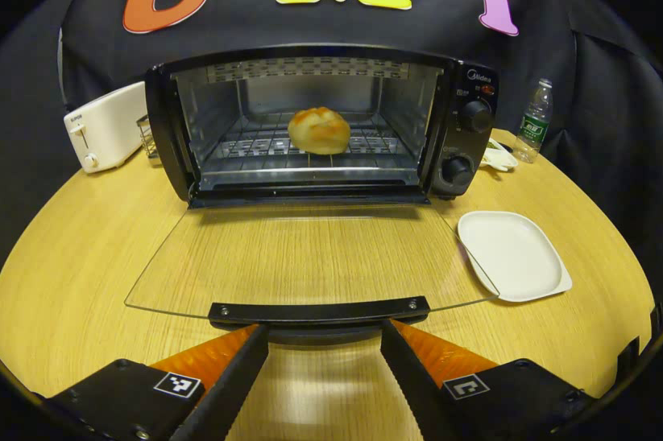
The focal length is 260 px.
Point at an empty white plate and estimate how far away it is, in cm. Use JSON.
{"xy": [515, 254], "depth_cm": 22.3}
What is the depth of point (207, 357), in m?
0.091
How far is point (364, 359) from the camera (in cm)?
15.6
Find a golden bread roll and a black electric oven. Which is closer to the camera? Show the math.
Golden bread roll: pixel (319, 129), depth ≈ 24.6 cm
Black electric oven: pixel (462, 130), depth ≈ 20.6 cm
Depths: 20.6 < 24.6
Closer to the camera: black electric oven
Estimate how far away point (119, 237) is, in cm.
23.7
